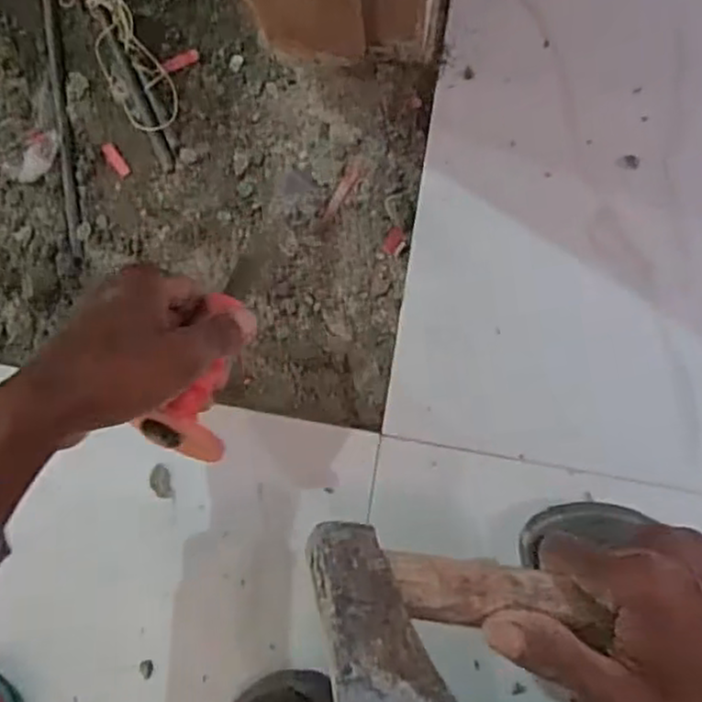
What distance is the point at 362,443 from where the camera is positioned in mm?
510

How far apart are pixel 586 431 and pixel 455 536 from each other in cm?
11.5

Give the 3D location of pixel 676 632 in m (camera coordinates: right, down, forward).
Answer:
(0.145, 0.126, 0.342)

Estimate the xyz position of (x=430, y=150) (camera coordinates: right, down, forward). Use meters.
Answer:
(0.056, -0.142, 0.492)

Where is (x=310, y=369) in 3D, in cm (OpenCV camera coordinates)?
(-3.2, 1.3, 53.4)

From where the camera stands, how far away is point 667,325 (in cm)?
49.3

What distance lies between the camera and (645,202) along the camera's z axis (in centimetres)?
48.3

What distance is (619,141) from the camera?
0.482 meters

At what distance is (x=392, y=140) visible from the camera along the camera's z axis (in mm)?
514

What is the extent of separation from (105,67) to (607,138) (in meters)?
0.378

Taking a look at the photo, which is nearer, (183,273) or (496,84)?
(496,84)

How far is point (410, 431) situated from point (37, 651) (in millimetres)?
332

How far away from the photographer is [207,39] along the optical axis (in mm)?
531

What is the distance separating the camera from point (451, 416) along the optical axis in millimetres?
503

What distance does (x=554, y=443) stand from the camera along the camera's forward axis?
501 mm

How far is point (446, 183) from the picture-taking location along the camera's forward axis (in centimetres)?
49.2

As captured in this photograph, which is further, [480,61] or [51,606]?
[51,606]

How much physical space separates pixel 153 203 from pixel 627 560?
396 mm

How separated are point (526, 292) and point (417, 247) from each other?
0.080 metres

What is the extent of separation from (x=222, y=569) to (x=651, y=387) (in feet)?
1.083
